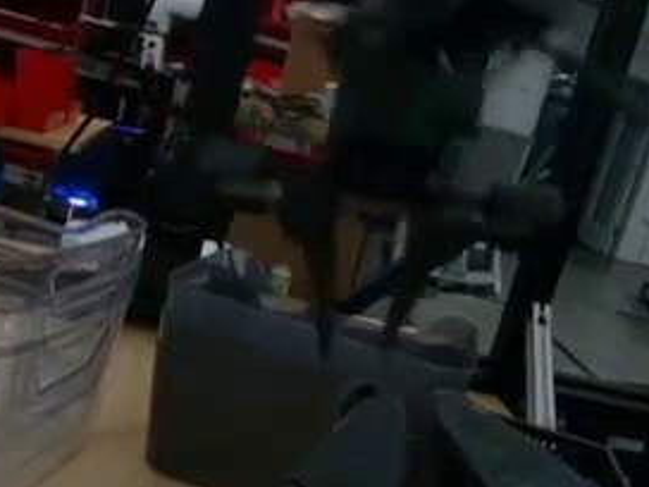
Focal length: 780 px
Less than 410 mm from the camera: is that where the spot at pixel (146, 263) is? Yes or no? no
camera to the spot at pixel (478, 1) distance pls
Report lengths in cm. 37 cm
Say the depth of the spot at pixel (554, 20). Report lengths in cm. 37 cm
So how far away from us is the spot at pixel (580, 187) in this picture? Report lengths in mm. 803 mm
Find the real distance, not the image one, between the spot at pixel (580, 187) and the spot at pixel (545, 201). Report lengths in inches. 18 in
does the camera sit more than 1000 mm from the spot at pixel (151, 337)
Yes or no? no
